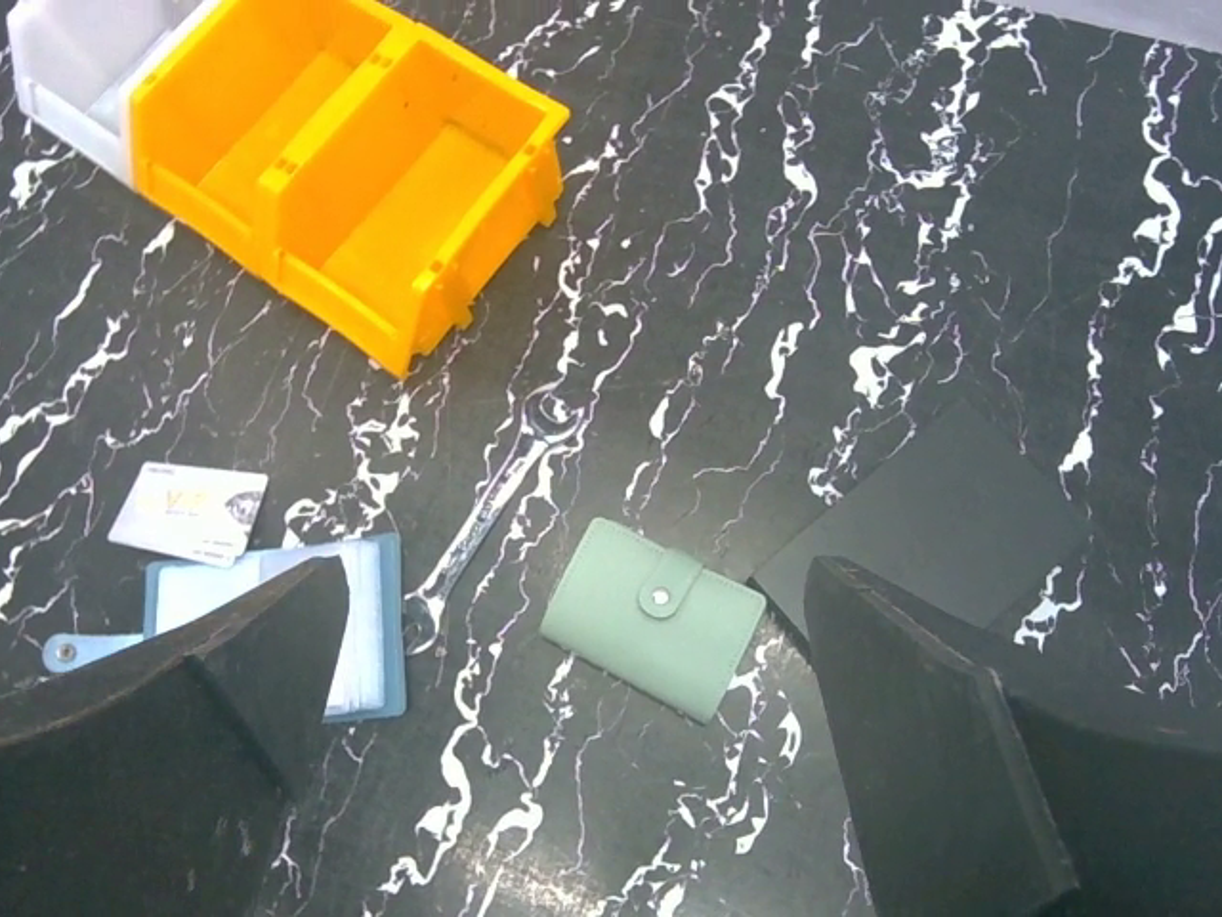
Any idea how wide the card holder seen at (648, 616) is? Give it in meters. 0.103 m
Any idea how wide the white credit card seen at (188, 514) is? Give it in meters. 0.057 m
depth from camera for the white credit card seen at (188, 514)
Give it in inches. 20.1 in
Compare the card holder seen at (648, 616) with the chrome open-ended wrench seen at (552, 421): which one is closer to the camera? the card holder
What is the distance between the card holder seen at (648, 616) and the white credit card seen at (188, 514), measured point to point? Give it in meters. 0.293 m
